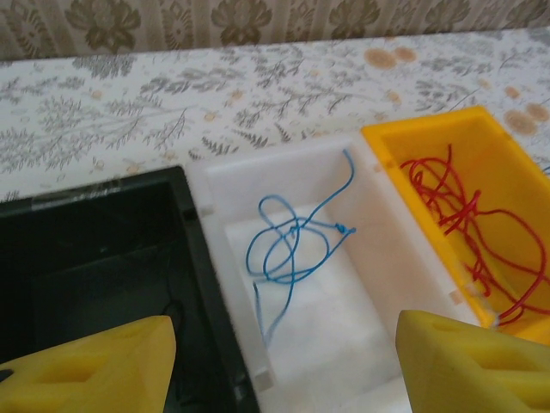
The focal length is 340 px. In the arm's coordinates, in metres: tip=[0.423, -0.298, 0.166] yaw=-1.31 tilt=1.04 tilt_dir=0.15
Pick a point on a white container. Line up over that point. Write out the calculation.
White container: at (329, 360)
Where the gripper would land: (257, 364)
Offset right in the picture ≈ 0.057 m
Offset up in the picture ≈ 0.014 m
Picture right, in the arm's axes = (cos(yaw), sin(yaw)) = (cos(-1.31), sin(-1.31)) = (0.258, -0.966)
Picture up, in the arm's axes = (-sin(yaw), cos(yaw)) = (0.966, 0.258)
Move = offset right × picture right + offset up × picture up = 0.057 × (0.258, -0.966) + 0.014 × (0.966, 0.258) = (0.028, -0.051) m
New position = tip + move = (0.423, -0.298) + (0.028, -0.051) = (0.451, -0.349) m
Distance to move = √(0.028² + (-0.051)²) = 0.058 m
Lined up before the move (within 0.02 m)? 0.058 ≥ 0.02, so no
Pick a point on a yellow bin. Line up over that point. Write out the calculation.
Yellow bin: at (491, 165)
Where the gripper would land: (257, 364)
Offset right in the picture ≈ 0.186 m
Offset up in the picture ≈ 0.150 m
Picture right, in the arm's axes = (cos(yaw), sin(yaw)) = (cos(-1.31), sin(-1.31)) = (0.258, -0.966)
Picture up, in the arm's axes = (-sin(yaw), cos(yaw)) = (0.966, 0.258)
Move = offset right × picture right + offset up × picture up = 0.186 × (0.258, -0.966) + 0.150 × (0.966, 0.258) = (0.193, -0.141) m
New position = tip + move = (0.423, -0.298) + (0.193, -0.141) = (0.616, -0.439) m
Distance to move = √(0.193² + (-0.141)²) = 0.239 m
Lined up before the move (within 0.02 m)? 0.239 ≥ 0.02, so no
